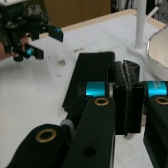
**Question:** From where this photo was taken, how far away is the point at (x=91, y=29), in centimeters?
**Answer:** 59.1cm

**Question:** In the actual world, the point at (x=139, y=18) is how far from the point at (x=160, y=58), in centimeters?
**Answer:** 11.8cm

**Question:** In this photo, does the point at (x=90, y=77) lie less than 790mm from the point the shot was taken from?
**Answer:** Yes

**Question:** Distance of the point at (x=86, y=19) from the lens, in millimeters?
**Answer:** 2011mm

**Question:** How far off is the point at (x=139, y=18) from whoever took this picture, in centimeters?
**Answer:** 38.9cm

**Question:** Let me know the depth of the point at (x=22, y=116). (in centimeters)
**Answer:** 34.9cm

